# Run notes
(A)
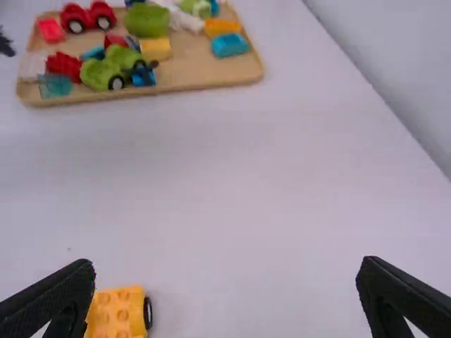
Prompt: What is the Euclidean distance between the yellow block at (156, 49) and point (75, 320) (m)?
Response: About 0.448 m apart.

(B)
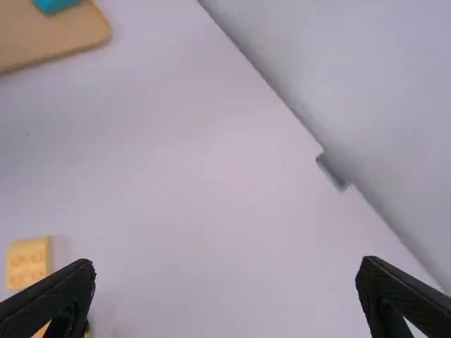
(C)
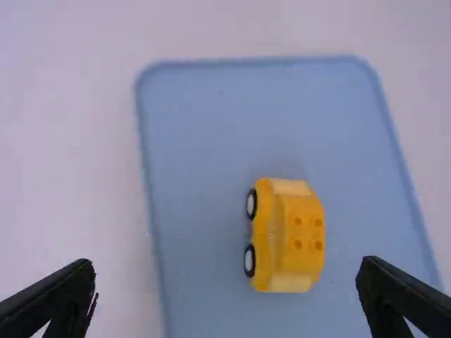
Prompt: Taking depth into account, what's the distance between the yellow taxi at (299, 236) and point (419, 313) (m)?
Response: Looks like 0.135 m.

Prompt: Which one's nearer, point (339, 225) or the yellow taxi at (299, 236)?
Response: The yellow taxi at (299, 236), it seems.

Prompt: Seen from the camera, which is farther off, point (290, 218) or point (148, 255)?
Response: The farther one is point (148, 255).

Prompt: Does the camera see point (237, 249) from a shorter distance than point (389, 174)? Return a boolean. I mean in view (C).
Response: True

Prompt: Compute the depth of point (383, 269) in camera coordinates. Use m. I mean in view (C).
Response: 0.081 m from the camera.

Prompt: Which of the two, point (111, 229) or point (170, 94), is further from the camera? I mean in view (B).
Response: Probably point (170, 94).

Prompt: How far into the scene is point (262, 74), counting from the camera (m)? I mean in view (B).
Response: The camera is 0.509 m from point (262, 74).

